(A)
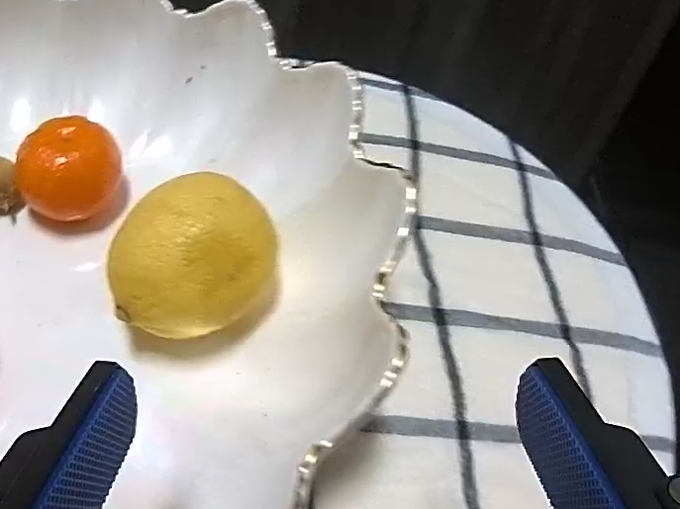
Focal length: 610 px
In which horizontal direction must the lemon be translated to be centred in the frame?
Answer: right
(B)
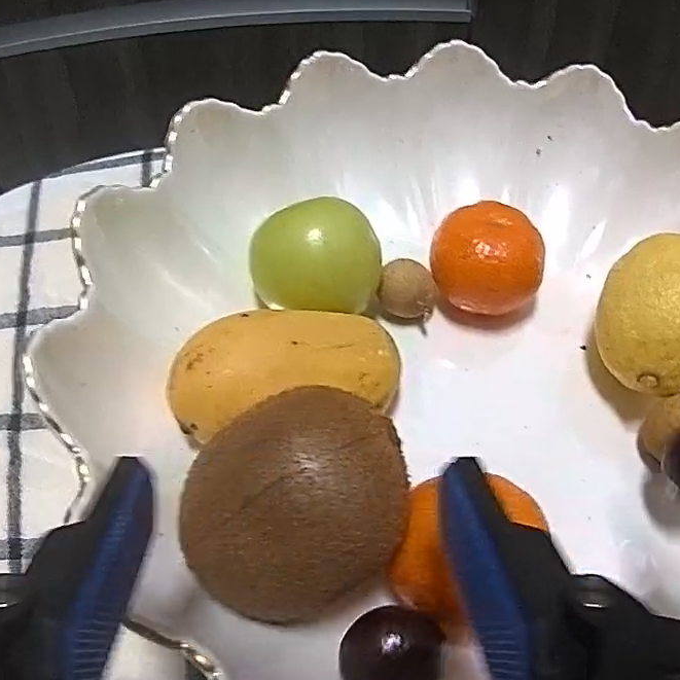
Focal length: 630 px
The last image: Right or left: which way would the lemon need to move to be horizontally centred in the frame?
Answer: left
